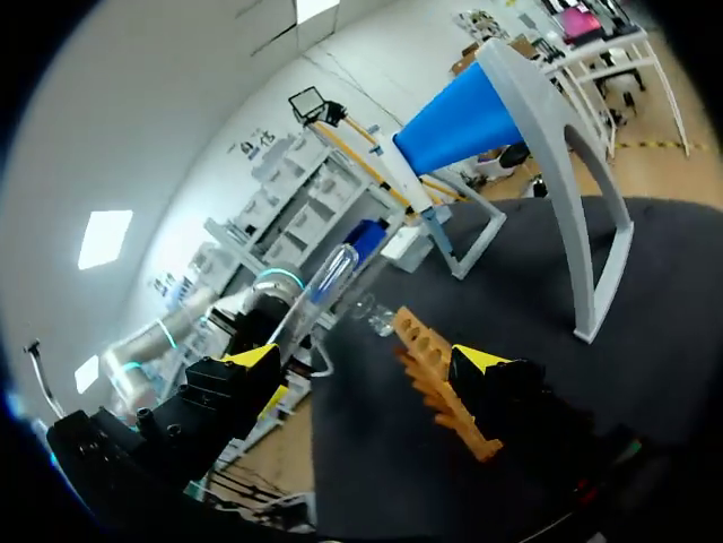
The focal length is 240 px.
From the look of it, point column 374, row 267 is 86.7 in from the camera.
The camera depth at point column 376, row 367 is 18.0 in.
From the viewpoint of this photo, point column 289, row 440 is 70.7 in away.
As the crow flies, point column 479, row 201 to point column 259, row 428 is 122.6 in.
The direct distance between point column 376, row 367 and point column 379, row 387 works out to 2.2 in.
From the viewpoint of this photo, point column 259, row 428 is 85.2 in away.
Looking at point column 456, row 406 and point column 479, row 201, what sits nearer the lens is point column 456, row 406.
Looking through the camera, point column 379, row 387 is about 15.9 in away.
